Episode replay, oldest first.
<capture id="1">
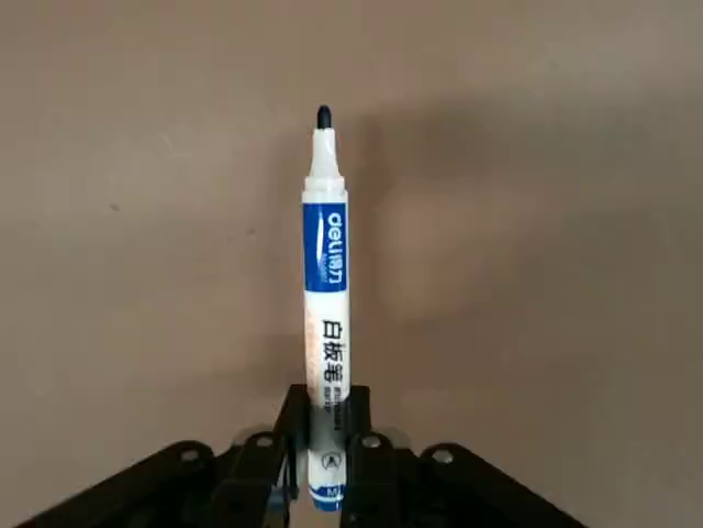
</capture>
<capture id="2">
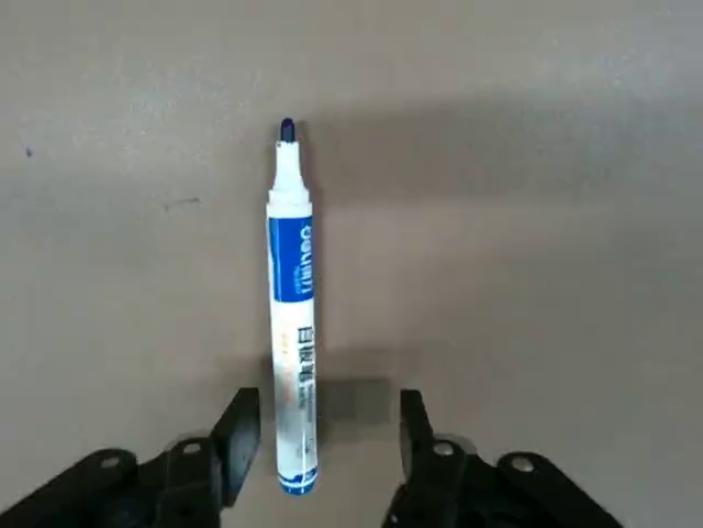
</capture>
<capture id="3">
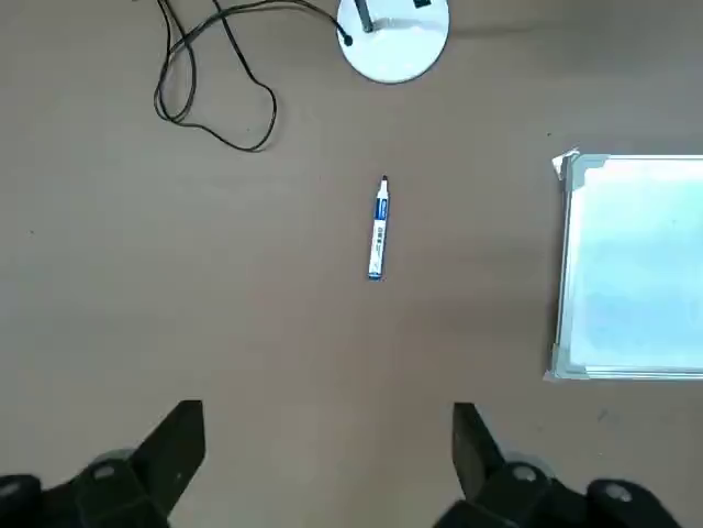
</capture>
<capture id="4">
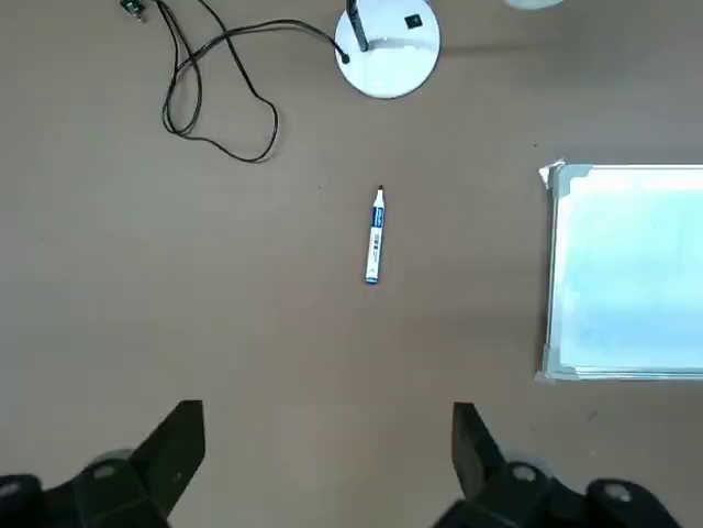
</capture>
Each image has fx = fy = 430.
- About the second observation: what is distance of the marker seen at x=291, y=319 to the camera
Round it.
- 14 centimetres
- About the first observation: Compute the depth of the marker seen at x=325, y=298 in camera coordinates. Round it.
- 13 centimetres
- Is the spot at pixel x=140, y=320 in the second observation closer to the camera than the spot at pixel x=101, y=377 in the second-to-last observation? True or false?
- True
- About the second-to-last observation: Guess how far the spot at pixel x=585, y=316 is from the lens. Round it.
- 56 centimetres
